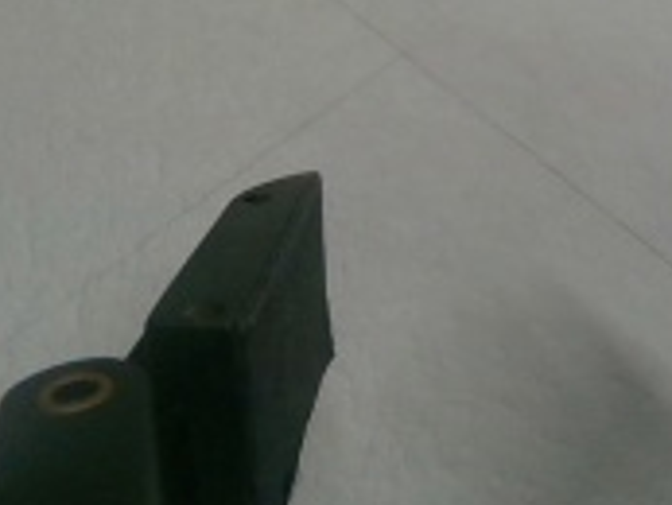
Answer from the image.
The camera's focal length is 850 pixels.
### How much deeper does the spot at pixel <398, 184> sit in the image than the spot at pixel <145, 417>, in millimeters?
75 millimeters

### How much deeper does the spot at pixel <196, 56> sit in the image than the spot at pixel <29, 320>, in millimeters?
24 millimeters

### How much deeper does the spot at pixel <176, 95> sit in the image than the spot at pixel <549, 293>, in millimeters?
22 millimeters

